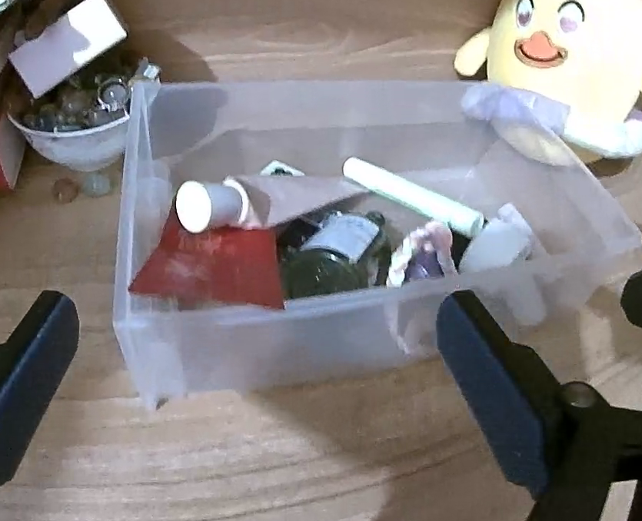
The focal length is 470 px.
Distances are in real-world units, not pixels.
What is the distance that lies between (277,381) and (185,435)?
5.0 centimetres

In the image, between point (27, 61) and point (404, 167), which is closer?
point (27, 61)

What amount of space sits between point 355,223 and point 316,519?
0.141 meters

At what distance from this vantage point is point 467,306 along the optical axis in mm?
110

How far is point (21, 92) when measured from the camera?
0.243 metres

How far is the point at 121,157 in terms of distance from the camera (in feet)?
0.961

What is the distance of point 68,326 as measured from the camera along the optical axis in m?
0.098

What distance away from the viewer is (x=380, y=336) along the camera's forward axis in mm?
202

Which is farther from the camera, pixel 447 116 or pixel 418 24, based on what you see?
pixel 418 24

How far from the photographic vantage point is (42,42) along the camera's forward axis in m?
0.222

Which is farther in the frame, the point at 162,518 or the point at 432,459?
the point at 432,459

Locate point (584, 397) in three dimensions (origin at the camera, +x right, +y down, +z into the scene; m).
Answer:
(0.050, 0.028, 0.076)

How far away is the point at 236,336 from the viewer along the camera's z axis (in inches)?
6.57

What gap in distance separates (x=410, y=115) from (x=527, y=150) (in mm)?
86

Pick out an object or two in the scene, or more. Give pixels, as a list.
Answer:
- clear bin [258,362]

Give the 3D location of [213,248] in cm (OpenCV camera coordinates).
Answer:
(-4.8, -0.5, 21.0)

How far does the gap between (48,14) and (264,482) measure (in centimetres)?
27.0

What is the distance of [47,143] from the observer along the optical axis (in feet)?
0.809
